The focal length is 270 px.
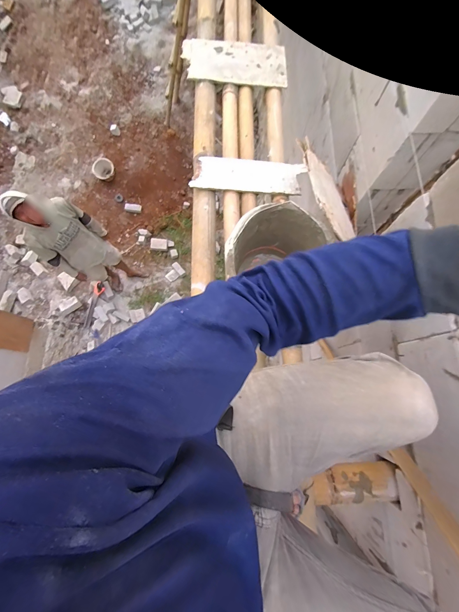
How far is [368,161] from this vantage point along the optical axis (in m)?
0.82

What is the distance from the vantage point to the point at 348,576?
386 mm

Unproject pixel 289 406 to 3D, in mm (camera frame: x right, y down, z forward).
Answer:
(95, 161, 439)

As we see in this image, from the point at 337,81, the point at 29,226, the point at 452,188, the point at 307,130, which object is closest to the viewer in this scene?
the point at 452,188

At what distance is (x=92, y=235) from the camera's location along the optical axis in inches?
91.77

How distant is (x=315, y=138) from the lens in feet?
4.28

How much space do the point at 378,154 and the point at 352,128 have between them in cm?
23.0

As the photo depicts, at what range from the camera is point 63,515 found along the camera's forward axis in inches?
4.12

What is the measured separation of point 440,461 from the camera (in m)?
0.55

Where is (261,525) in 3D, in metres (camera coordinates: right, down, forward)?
(0.046, 0.315, 0.396)

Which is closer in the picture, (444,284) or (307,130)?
(444,284)

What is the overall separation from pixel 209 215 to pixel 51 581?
865 mm

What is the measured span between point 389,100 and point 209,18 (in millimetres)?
863

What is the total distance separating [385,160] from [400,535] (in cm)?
95.4

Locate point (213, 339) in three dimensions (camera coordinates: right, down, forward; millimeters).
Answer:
(-12, 25, 203)

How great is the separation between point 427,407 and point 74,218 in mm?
2463

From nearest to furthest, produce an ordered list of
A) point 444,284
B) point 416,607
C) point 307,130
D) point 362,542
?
point 444,284
point 416,607
point 362,542
point 307,130

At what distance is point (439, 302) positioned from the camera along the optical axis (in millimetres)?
211

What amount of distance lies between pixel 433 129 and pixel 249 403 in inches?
28.26

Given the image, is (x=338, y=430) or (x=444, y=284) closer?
(x=444, y=284)

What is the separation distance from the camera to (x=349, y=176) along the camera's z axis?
3.081ft

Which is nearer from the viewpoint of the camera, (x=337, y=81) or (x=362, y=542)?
(x=362, y=542)

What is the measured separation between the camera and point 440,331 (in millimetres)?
546
